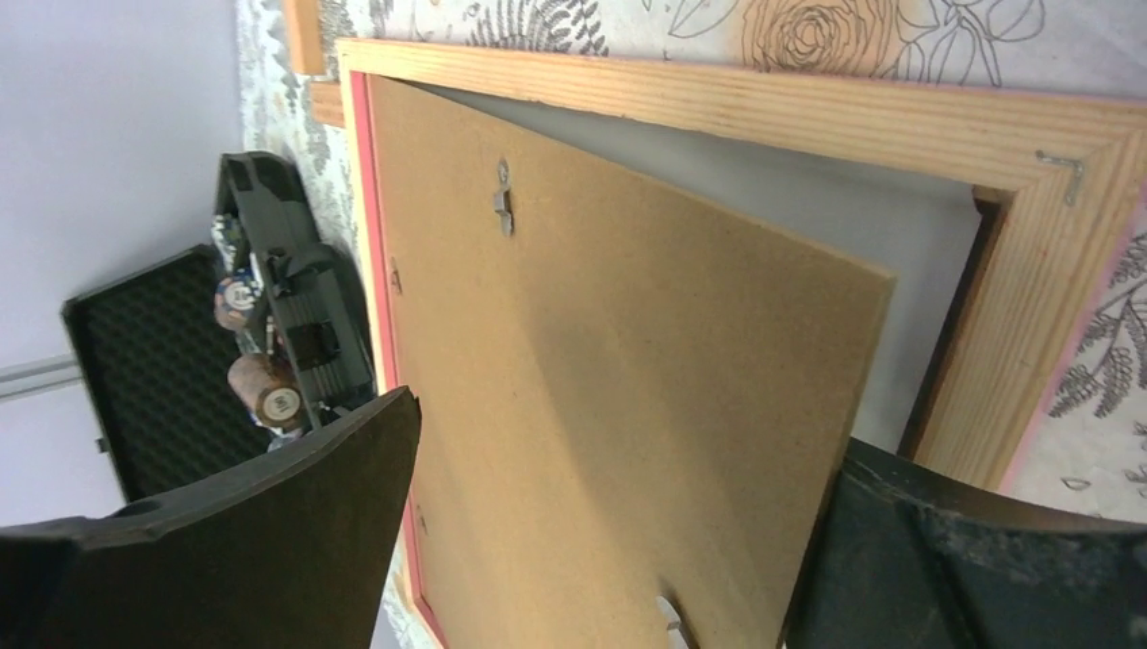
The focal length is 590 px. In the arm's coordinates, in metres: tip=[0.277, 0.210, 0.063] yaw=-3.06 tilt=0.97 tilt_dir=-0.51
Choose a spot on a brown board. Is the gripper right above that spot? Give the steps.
Brown board: at (635, 341)
Where the gripper would land: (627, 381)
Error right in the picture: about 0.002 m
Error up in the picture: about 0.013 m
Picture right, in the arm's axes = (cos(yaw), sin(yaw)) = (cos(-3.06), sin(-3.06)) = (-0.997, -0.082)
Picture up, in the arm's axes = (-sin(yaw), cos(yaw)) = (0.082, -0.997)
Move = error right * picture right + error up * picture up = 0.002 * (-0.997, -0.082) + 0.013 * (0.082, -0.997) = (-0.001, -0.013) m
Target = tip + move = (0.277, 0.210) + (-0.001, -0.013) = (0.276, 0.197) m
Distance to move = sqrt((-0.001)^2 + (-0.013)^2) = 0.013 m
Lined up (within 0.02 m)? 0.013 < 0.02, so yes
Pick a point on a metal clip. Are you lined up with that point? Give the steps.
Metal clip: at (1073, 162)
Where the gripper would land: (627, 381)
Error right in the picture: about 0.076 m
Error up in the picture: about 0.062 m
Picture right, in the arm's axes = (cos(yaw), sin(yaw)) = (cos(-3.06), sin(-3.06)) = (-0.997, -0.082)
Picture up, in the arm's axes = (-sin(yaw), cos(yaw)) = (0.082, -0.997)
Move = error right * picture right + error up * picture up = 0.076 * (-0.997, -0.082) + 0.062 * (0.082, -0.997) = (-0.071, -0.068) m
Target = tip + move = (0.277, 0.210) + (-0.071, -0.068) = (0.206, 0.142) m
Distance to move = sqrt((-0.071)^2 + (-0.068)^2) = 0.098 m
Lined up (within 0.02 m)? 0.098 >= 0.02, so no
